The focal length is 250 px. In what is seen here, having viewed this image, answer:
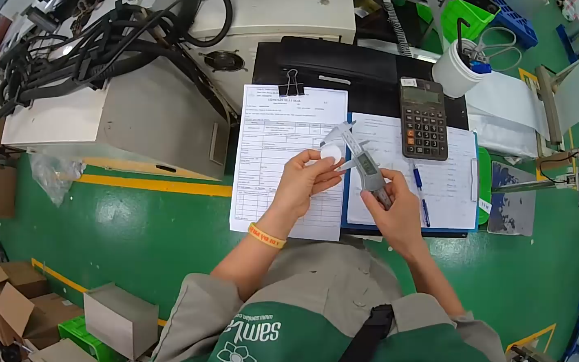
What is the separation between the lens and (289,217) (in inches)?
13.56

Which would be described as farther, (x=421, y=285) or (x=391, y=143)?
(x=391, y=143)

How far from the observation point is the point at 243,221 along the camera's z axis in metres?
0.47

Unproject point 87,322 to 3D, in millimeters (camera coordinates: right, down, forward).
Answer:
(-1228, 880, 978)

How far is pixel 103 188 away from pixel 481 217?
2180 mm

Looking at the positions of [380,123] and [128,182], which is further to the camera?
[128,182]

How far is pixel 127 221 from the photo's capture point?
1336 millimetres

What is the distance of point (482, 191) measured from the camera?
80.2 cm

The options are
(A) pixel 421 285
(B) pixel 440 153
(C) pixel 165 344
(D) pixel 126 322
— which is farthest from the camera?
(D) pixel 126 322

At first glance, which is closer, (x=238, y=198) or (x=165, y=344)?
(x=165, y=344)

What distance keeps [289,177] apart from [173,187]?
3.666ft

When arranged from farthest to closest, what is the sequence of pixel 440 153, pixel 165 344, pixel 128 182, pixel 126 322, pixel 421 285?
1. pixel 128 182
2. pixel 126 322
3. pixel 440 153
4. pixel 421 285
5. pixel 165 344

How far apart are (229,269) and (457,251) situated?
140.3cm

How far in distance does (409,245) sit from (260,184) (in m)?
0.29

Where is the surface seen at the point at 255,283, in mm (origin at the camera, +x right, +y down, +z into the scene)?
(-48, 147, 337)

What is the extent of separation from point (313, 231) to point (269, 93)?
28.4cm

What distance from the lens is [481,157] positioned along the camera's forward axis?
2.636ft

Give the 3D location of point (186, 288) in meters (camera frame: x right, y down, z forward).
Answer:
(-0.133, 0.140, 0.287)

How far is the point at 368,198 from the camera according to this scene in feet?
1.20

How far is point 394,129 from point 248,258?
0.37 m

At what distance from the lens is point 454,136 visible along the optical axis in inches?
17.99

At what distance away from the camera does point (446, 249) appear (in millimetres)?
1201

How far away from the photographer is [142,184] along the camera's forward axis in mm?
1303
